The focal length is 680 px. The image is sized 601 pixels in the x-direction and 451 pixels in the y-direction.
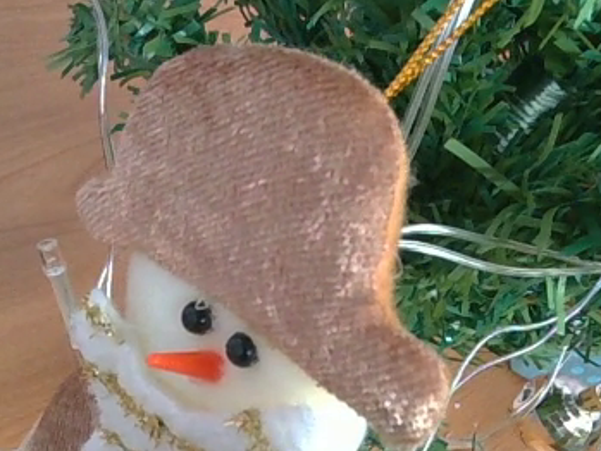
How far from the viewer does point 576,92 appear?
0.445 feet

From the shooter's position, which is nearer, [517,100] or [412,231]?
[412,231]

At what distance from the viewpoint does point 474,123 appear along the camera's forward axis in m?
0.130

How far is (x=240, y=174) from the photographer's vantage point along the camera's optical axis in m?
0.082

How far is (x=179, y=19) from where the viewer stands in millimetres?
139

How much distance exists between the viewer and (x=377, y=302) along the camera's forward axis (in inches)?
2.94

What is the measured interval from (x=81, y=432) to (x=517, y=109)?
0.101 meters

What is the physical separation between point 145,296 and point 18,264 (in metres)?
0.301

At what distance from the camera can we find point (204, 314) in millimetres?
90

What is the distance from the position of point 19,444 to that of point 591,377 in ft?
1.230

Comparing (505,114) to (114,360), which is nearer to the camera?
(114,360)

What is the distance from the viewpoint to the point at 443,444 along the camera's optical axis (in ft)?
0.764

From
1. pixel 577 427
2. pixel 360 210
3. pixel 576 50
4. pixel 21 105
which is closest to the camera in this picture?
pixel 360 210

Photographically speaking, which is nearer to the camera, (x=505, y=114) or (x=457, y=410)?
(x=505, y=114)

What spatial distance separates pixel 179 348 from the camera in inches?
3.68

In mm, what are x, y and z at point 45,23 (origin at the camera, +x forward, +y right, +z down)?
(480, -180, -143)

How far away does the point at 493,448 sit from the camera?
446 millimetres

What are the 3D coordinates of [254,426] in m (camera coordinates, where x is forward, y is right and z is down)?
(0.085, -0.006, 0.026)

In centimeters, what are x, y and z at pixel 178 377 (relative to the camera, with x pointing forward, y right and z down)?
(9.4, -1.7, 2.2)

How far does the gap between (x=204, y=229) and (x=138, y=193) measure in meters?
0.013

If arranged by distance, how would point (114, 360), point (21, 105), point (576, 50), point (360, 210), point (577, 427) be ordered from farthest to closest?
1. point (21, 105)
2. point (577, 427)
3. point (576, 50)
4. point (114, 360)
5. point (360, 210)

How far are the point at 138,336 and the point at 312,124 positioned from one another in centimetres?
4.2

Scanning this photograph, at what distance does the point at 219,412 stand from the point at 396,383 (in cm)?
3.0
